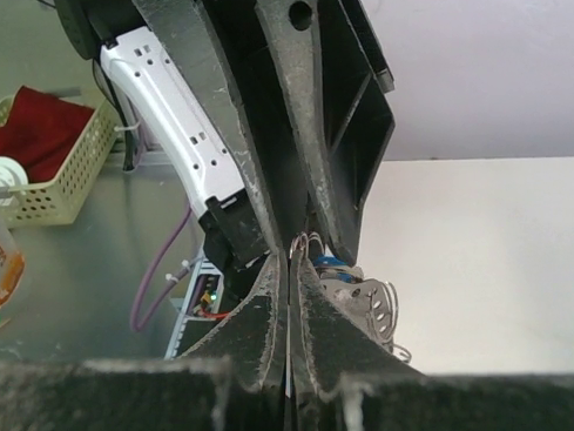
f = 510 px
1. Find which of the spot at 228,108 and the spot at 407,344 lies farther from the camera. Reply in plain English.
In this photo, of the spot at 228,108 and the spot at 407,344, the more distant one is the spot at 407,344.
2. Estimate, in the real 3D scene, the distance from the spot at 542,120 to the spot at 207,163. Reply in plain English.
The estimated distance from the spot at 207,163 to the spot at 542,120 is 544 millimeters.
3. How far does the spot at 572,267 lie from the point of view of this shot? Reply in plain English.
The distance from the camera to the spot at 572,267 is 583 millimeters.
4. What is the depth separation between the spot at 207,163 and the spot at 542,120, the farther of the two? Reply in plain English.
Taking the spot at 207,163 as the reference, the spot at 542,120 is farther away by 256 millimeters.
